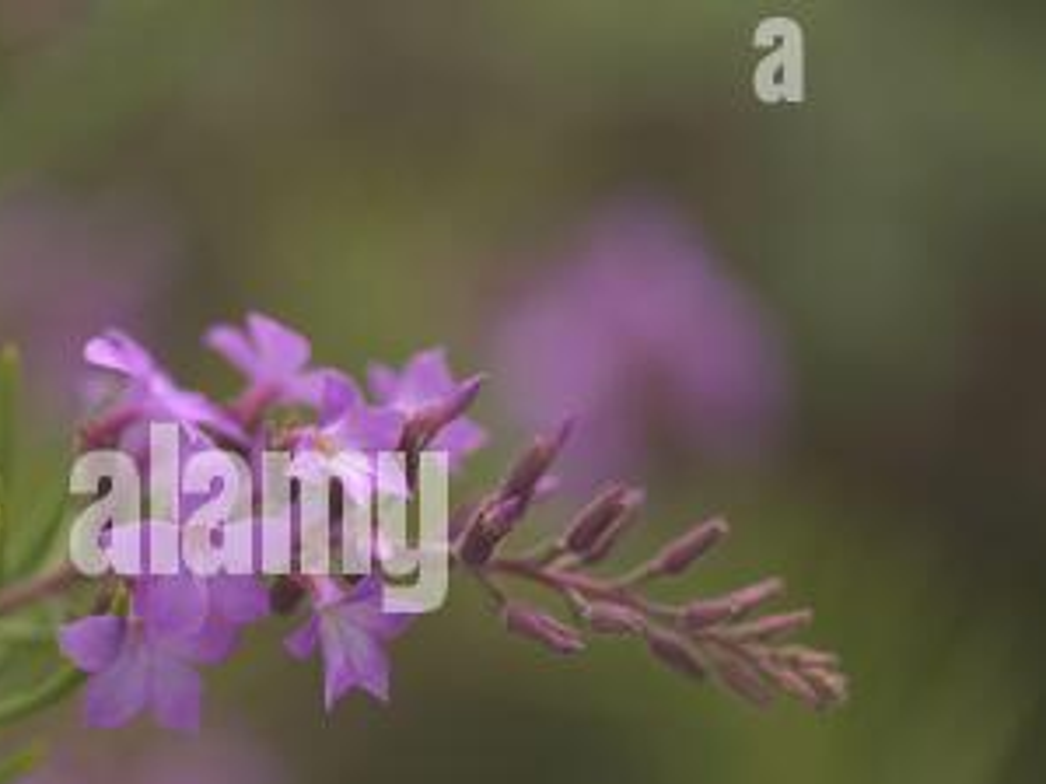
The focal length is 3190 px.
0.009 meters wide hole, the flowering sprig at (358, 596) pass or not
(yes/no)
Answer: No
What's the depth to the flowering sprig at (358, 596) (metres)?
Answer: 0.206 meters
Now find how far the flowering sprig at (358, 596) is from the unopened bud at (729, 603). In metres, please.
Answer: 0.025 meters
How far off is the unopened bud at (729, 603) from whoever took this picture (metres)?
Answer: 0.212 meters
